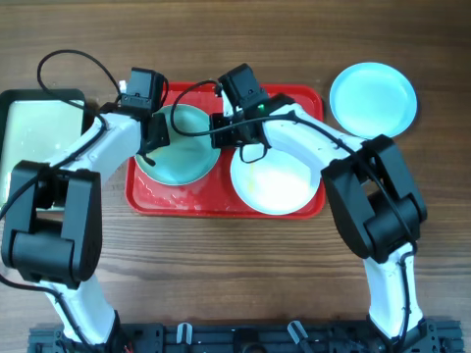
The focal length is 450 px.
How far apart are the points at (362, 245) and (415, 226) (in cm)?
7.2
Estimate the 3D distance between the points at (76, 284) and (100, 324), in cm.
17.3
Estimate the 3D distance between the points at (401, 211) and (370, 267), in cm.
10.4
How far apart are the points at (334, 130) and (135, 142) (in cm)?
28.0
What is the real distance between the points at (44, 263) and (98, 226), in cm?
6.8
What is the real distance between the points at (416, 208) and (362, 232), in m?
0.07
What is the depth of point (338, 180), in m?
0.51
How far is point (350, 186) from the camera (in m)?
0.51
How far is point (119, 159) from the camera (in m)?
0.61
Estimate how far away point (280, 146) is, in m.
0.68
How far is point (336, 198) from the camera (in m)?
0.53
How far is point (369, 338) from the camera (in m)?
0.71
